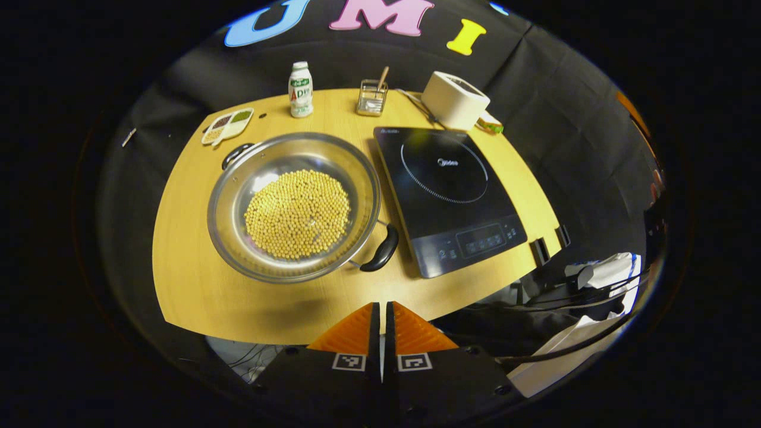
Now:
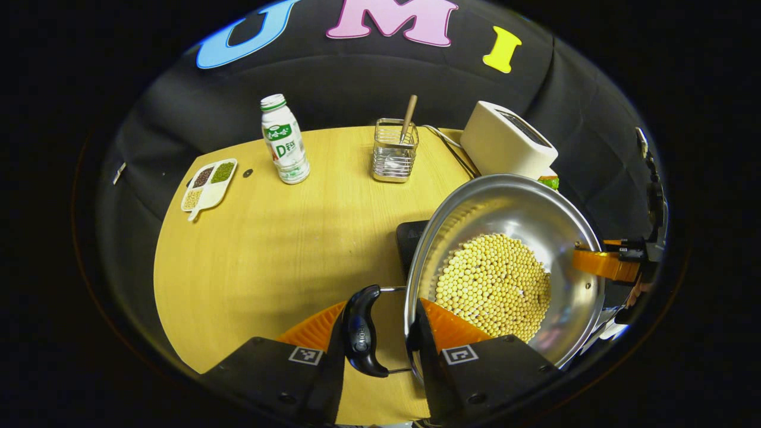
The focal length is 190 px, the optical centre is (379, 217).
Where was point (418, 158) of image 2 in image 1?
[388, 105]
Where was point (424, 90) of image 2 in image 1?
[397, 67]
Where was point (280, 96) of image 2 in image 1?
[304, 63]
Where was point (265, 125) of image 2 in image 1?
[293, 77]
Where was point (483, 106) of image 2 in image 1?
[437, 75]
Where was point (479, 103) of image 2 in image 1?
[434, 73]
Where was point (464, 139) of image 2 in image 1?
[423, 97]
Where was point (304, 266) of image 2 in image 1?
hidden
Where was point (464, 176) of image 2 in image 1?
[422, 118]
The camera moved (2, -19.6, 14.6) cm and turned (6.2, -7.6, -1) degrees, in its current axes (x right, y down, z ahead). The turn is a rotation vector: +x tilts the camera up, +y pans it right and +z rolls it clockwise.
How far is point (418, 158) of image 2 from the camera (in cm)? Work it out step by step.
Same point in image 1: (388, 105)
Lens distortion: too large to triangulate
Depth by eye ~ 41.9 cm
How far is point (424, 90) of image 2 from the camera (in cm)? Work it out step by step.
Same point in image 1: (397, 67)
Lens distortion: too large to triangulate
Depth by eye ~ 40.9 cm
